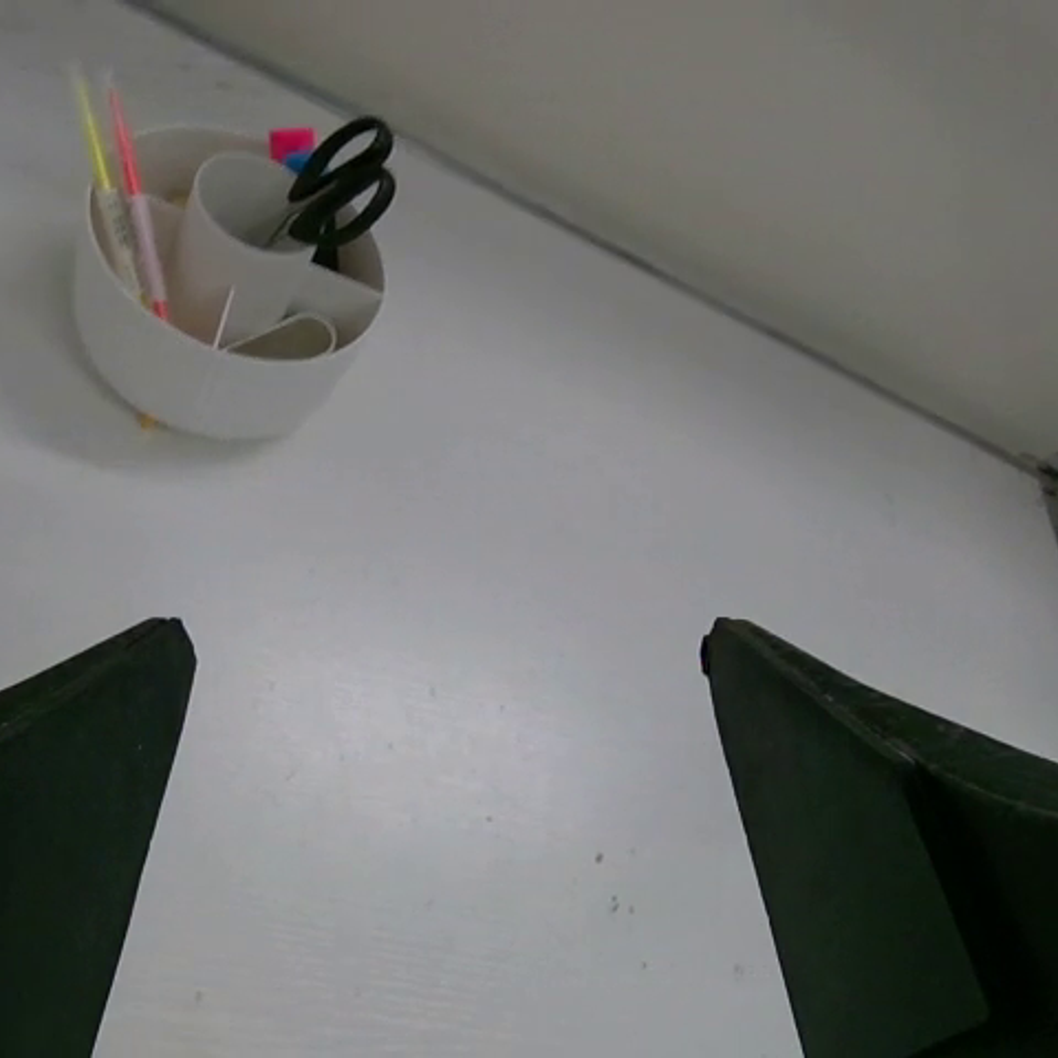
Q: Report the depth value at the black-handled scissors. Give it in cm.
A: 40.9
Q: Confirm or deny: the black-handled scissors is wider than 2 centimeters.
A: yes
Q: How long is the black-handled scissors physically? Give it in cm.
A: 6.5
